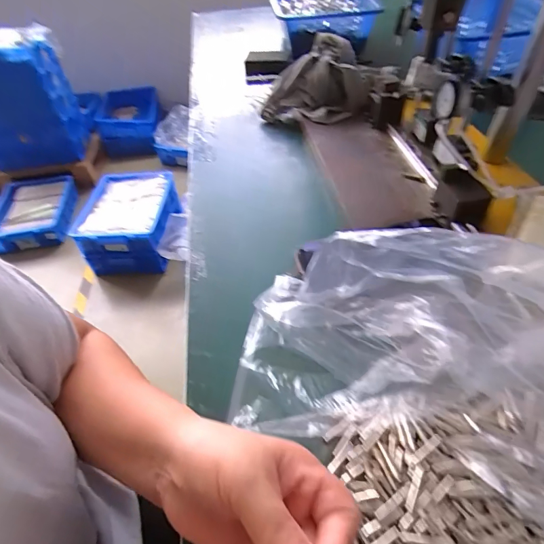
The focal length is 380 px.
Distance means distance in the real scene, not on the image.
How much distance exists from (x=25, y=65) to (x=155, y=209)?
1.003 metres

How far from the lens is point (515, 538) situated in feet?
0.745

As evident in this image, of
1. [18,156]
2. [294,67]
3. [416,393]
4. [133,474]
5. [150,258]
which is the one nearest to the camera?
[133,474]

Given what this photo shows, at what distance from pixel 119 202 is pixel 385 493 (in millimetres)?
1570

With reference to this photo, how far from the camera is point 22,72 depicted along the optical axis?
5.836 feet

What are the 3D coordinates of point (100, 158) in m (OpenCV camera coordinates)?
(-1.019, -0.673, 2.244)

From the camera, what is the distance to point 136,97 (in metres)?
2.385

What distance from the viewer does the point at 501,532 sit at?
0.754 feet

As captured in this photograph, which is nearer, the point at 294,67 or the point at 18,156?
the point at 294,67

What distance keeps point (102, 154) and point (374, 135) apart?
6.871 ft

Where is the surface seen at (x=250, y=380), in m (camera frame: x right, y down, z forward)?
(-0.018, 0.089, 0.311)

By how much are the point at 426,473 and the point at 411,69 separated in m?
0.415

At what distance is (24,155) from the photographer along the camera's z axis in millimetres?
1903

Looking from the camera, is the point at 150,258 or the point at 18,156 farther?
the point at 18,156

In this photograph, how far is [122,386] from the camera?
12.17 inches

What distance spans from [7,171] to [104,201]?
2.427 ft

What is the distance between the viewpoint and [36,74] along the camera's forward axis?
5.928 feet

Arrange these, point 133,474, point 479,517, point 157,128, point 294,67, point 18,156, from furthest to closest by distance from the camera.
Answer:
point 157,128 → point 18,156 → point 294,67 → point 133,474 → point 479,517

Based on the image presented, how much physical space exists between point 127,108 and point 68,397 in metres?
2.530

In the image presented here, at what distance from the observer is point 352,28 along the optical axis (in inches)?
32.25

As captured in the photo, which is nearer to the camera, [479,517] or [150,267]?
[479,517]

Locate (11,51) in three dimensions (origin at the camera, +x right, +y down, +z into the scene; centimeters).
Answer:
(-119.5, -100.8, 173.5)

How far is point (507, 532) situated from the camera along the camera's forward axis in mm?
230
